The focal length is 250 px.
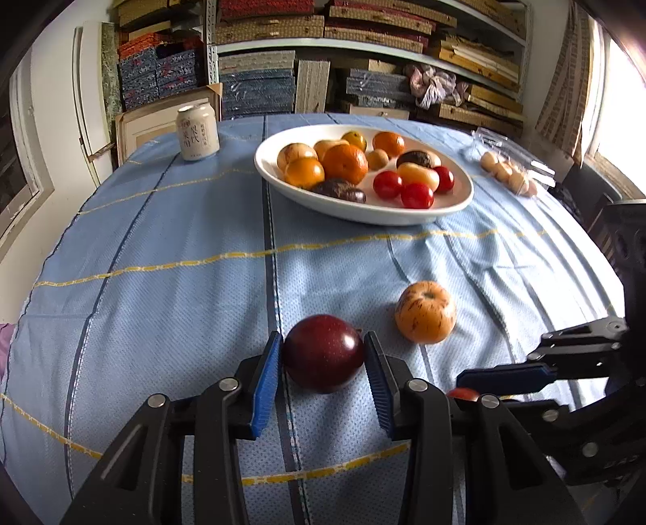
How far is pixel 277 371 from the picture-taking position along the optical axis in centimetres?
10.6

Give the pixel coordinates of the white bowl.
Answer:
(452, 206)

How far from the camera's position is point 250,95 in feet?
3.295

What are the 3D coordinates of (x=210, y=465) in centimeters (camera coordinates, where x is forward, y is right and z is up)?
(4.3, -2.8, -4.8)

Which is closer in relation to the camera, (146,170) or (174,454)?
(174,454)

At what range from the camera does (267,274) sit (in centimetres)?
17.8

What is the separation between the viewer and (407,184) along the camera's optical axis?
9.17 inches

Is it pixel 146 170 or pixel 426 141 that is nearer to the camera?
pixel 146 170

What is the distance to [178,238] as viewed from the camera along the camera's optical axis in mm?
203

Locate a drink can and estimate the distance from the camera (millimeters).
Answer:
[197,131], 289 millimeters

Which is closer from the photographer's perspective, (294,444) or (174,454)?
(174,454)

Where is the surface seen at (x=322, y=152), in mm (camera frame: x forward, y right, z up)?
(250, -1, 135)

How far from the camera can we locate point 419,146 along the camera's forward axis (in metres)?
0.319

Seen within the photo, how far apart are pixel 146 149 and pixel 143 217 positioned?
337 millimetres

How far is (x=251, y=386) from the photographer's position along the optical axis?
7.9 cm

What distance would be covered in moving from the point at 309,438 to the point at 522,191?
0.490 metres

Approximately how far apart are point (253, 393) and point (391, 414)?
0.047 m

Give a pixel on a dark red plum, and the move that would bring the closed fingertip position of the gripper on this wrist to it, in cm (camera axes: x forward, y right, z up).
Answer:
(323,353), offset (-2.6, 0.0, 0.0)

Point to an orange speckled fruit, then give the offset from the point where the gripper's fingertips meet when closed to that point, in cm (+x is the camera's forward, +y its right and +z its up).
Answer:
[425, 312], offset (-0.2, 5.6, 1.4)

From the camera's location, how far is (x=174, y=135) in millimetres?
458

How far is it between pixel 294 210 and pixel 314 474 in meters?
0.215
